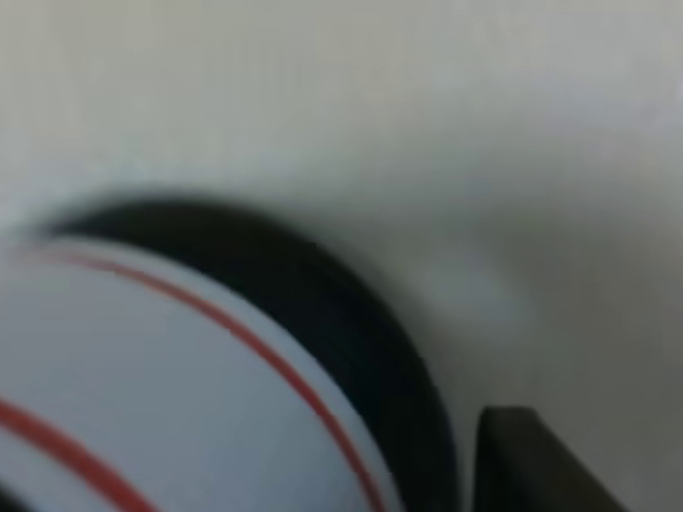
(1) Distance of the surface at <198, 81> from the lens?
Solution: 0.152 meters.
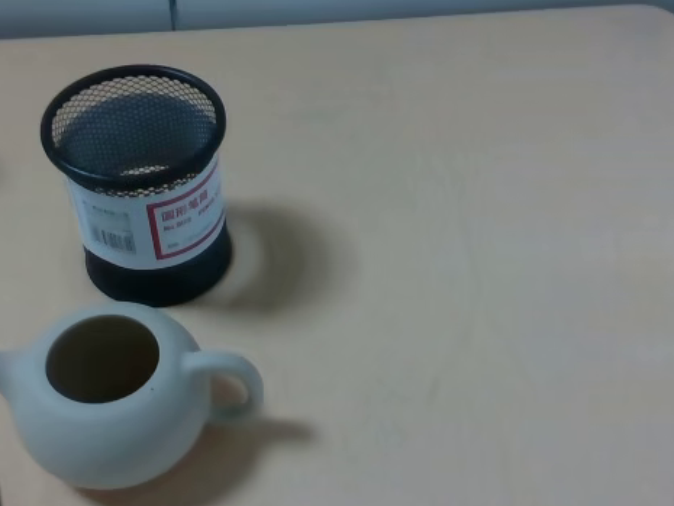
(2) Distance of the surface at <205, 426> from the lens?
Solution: 0.430 meters.
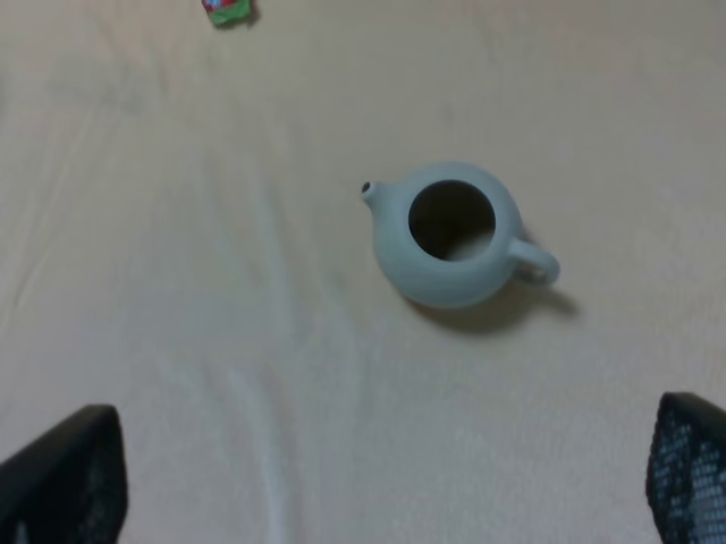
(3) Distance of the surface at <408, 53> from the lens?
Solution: 0.474 meters.
